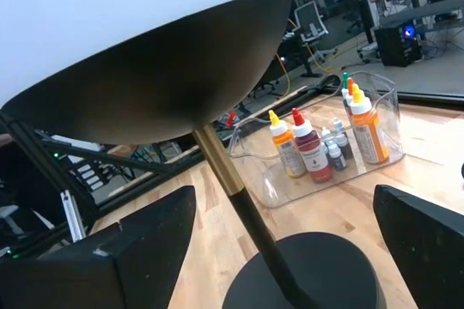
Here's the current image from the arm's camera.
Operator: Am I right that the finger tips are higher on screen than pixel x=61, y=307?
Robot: yes
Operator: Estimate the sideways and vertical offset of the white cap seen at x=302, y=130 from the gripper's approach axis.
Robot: 42 millimeters to the right / 57 millimeters down
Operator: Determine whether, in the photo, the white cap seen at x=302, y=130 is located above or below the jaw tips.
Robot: above
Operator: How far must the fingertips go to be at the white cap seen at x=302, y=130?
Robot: 305 millimeters
